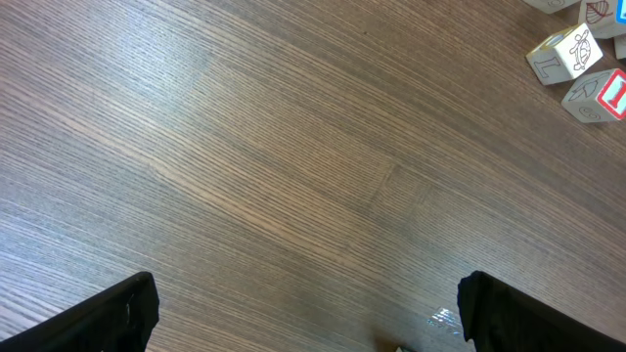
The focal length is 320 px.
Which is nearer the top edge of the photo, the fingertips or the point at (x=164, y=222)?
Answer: The point at (x=164, y=222).
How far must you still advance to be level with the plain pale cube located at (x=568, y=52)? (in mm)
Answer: 182
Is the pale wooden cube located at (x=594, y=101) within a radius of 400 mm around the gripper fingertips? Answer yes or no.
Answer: Yes.
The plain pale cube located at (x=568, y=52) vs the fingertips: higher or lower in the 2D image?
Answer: Higher.
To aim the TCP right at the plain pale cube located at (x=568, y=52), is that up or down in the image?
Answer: up
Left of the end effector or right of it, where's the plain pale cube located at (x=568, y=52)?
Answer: right
